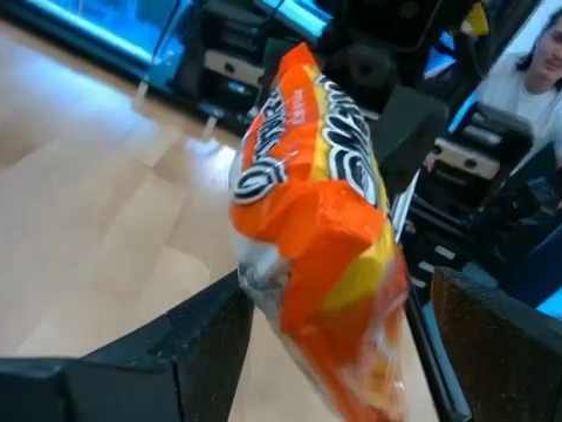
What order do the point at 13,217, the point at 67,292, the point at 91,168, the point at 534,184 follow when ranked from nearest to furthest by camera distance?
the point at 67,292, the point at 13,217, the point at 91,168, the point at 534,184

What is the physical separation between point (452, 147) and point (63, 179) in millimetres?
328

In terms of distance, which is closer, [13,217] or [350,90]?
[350,90]

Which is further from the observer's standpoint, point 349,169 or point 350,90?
point 350,90

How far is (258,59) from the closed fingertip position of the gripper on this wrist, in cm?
15.8

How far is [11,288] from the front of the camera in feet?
0.83

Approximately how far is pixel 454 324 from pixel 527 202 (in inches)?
27.87

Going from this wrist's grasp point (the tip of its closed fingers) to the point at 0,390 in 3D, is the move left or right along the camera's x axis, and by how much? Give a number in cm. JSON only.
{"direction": "left", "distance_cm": 4.4}

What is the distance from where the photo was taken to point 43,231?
301mm

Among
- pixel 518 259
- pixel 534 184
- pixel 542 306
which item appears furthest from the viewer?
pixel 518 259

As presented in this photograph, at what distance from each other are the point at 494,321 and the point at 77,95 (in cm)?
53.6

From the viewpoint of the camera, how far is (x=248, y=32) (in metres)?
0.21

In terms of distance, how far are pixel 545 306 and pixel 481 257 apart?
184.9 cm

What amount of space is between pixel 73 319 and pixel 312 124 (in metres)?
0.24

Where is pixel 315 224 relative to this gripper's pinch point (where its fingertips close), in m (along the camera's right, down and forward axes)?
(-0.011, -0.017, -0.034)

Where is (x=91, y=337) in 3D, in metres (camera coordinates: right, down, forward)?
(-0.122, 0.082, 0.253)

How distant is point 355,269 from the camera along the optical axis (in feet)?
0.24

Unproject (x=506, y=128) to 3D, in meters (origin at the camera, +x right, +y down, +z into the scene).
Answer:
(0.120, -0.044, 0.193)

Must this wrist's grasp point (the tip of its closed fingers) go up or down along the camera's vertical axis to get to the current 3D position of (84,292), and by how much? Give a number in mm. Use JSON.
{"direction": "down", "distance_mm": 38}

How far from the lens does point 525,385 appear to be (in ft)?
0.21

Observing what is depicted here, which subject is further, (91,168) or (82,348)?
(91,168)

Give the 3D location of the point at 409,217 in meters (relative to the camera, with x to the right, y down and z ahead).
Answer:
(0.239, 0.012, 0.690)

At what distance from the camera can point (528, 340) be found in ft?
0.21

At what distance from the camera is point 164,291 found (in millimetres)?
309

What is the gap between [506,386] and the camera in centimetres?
6.9

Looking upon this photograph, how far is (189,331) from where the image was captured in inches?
2.70

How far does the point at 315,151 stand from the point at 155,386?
0.183 feet
